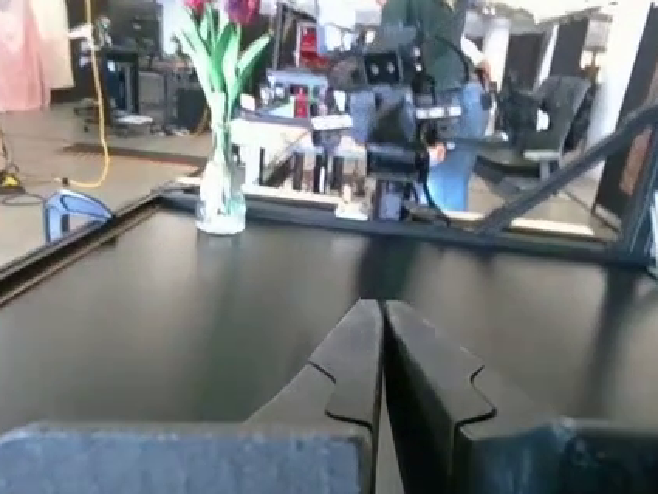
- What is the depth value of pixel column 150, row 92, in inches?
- About 210.3 in.
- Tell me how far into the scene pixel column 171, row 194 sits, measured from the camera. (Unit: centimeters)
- Somewhere near 80.5 cm.
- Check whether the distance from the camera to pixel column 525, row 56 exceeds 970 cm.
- nope
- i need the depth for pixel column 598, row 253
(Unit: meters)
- Around 0.728 m.
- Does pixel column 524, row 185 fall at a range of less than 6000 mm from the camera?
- yep
